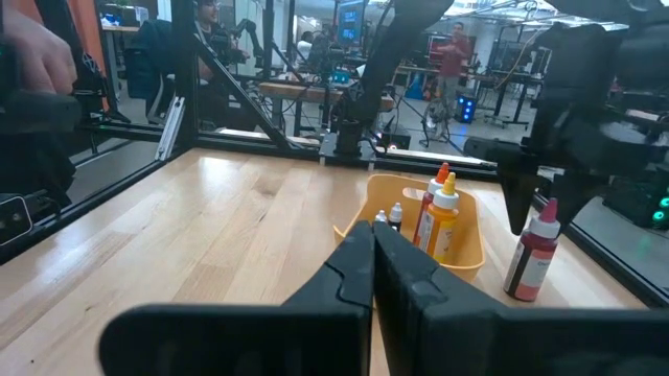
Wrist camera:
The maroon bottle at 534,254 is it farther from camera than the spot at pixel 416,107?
Nope.
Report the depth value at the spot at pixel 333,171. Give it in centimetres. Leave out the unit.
71.4
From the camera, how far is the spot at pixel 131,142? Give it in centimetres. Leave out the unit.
75.8
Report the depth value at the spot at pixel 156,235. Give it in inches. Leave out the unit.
16.7
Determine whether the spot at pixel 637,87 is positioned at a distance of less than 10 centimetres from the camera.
Nope.
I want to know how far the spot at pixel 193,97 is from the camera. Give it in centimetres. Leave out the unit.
71.2
